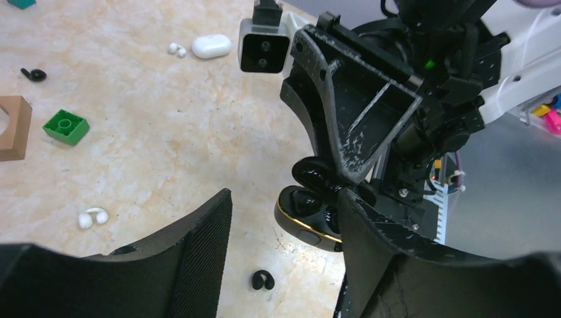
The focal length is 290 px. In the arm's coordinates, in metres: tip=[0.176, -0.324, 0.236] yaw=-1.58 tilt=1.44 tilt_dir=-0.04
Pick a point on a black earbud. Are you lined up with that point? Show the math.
Black earbud: pixel (262, 273)
Going straight down, the gripper lands at: (277, 210)
Gap right in the image ~ 0.024 m (measured in the arm's xy plane; from this camera angle, the point appears left of the landing spot)
Gap up in the image ~ 0.003 m
Image right, in the arm's axes = (cos(yaw), sin(yaw)) = (cos(-1.58), sin(-1.58)) = (-0.009, -1.000)
Image up, in the arm's axes = (-sin(yaw), cos(yaw)) = (1.000, -0.009)
Move = gap right * image right + gap up * image up = 0.024 * (-0.009, -1.000) + 0.003 * (1.000, -0.009) = (0.003, -0.024) m
New position = tip + move = (0.176, -0.324) + (0.003, -0.024) = (0.179, -0.348) m
Length of the move = sqrt(0.003**2 + (-0.024)**2) = 0.024 m
Lined up (within 0.02 m)? 0.024 >= 0.02, so no
